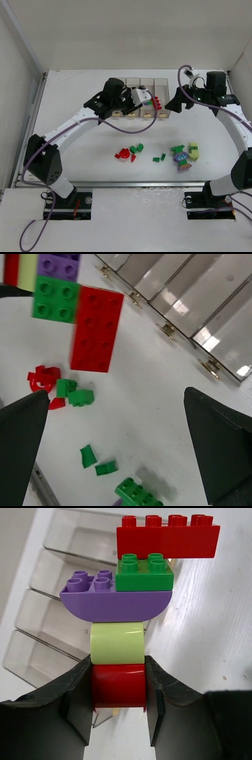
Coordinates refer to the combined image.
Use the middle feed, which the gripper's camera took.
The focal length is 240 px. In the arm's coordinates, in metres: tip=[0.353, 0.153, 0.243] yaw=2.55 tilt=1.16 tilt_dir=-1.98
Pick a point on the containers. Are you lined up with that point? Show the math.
Containers: pixel (219, 296)
Spot straight below the gripper: (179, 411)
Error right in the picture ≈ 0.072 m
Error up in the picture ≈ 0.164 m
Picture right, in the arm's axes = (cos(yaw), sin(yaw)) = (cos(2.55), sin(2.55)) = (-0.830, 0.558)
Picture up, in the arm's axes = (-sin(yaw), cos(yaw)) = (-0.558, -0.830)
Move = error right × picture right + error up × picture up = 0.072 × (-0.830, 0.558) + 0.164 × (-0.558, -0.830) = (-0.151, -0.096) m
Target = tip + move = (0.353, 0.153) + (-0.151, -0.096) = (0.202, 0.057) m
Distance to move = √((-0.151)² + (-0.096)²) = 0.179 m
Lined up (within 0.02 m)? 0.179 ≥ 0.02, so no
